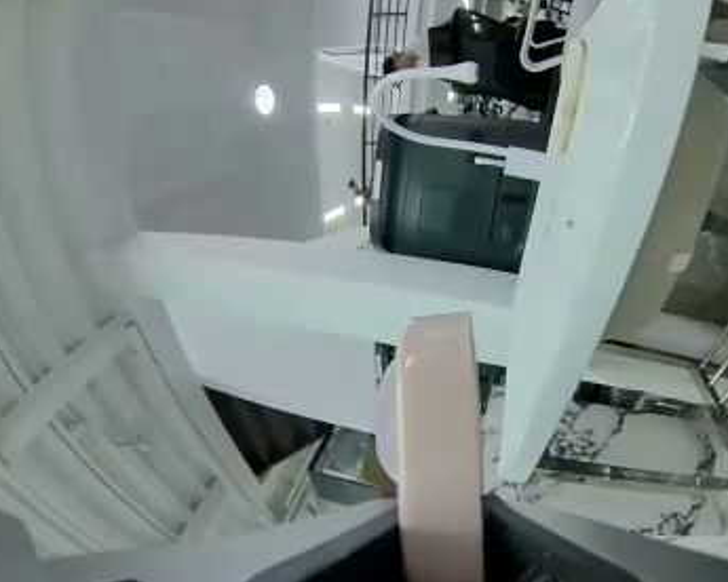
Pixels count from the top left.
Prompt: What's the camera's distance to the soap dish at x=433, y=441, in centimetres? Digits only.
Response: 8.7

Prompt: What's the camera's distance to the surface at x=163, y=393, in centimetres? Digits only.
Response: 203.3

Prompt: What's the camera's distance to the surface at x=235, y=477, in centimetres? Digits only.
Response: 261.4

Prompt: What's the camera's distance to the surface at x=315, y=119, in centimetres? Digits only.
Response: 607.6

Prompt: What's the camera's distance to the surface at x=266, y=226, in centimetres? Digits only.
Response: 578.0

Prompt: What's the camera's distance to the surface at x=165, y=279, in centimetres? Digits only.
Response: 136.4

